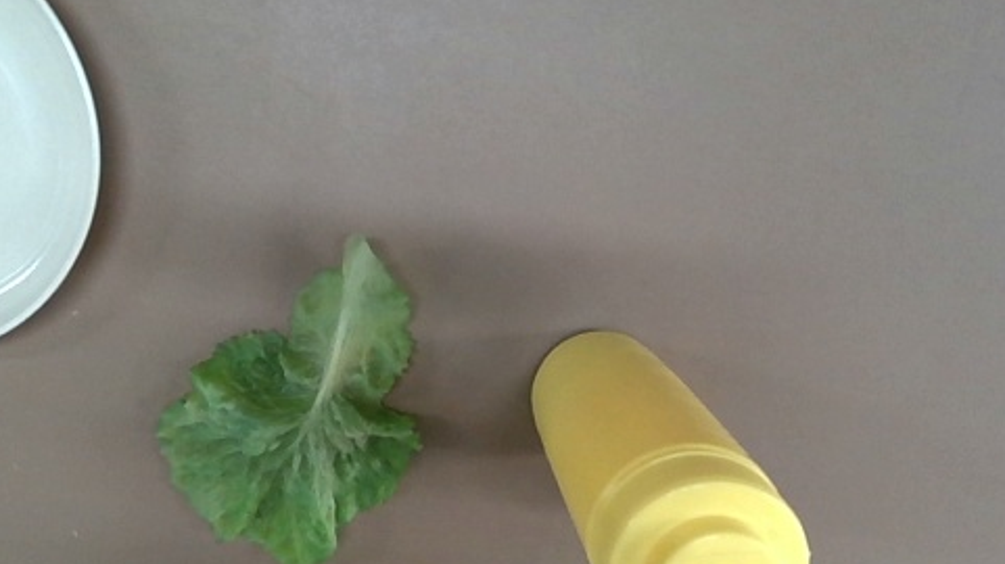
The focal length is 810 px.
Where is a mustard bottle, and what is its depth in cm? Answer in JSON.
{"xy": [692, 539], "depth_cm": 23.4}
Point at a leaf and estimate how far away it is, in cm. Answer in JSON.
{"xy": [283, 441], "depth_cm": 39.3}
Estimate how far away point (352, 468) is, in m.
0.411
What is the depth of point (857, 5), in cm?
35.1
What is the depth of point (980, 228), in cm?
37.7
